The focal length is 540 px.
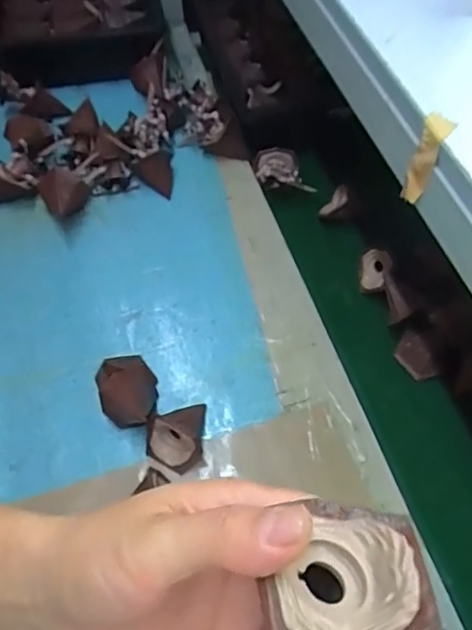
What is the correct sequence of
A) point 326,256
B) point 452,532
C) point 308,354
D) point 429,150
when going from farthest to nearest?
point 326,256, point 308,354, point 452,532, point 429,150

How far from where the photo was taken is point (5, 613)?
0.231 metres

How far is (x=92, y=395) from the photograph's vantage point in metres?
0.636

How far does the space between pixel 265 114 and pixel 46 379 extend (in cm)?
47.7

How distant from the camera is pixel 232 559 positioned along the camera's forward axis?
0.584 ft

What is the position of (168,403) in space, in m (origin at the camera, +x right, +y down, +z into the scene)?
(-0.077, 0.101, 0.631)

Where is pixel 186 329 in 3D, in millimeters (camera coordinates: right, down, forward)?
(-61, 18, 682)

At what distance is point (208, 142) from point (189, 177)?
0.065m

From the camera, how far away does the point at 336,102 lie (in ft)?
2.464

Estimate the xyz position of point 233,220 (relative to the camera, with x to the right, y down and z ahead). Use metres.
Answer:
(-0.003, -0.137, 0.783)

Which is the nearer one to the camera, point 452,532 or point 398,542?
point 398,542

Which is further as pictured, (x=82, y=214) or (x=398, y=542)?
(x=82, y=214)

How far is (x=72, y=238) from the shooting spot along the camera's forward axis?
2.540 feet

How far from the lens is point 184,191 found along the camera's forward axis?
31.86 inches

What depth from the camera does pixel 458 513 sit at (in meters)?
0.573

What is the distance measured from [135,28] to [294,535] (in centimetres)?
92.3

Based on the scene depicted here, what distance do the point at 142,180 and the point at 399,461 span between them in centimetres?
53.0

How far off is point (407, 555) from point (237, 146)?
0.720 meters

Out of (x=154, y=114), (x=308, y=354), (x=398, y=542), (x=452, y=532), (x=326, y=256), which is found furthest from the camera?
(x=154, y=114)

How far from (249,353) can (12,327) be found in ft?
0.990

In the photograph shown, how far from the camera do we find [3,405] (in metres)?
0.654

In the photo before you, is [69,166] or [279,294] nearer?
[279,294]

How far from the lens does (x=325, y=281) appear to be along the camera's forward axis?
718mm
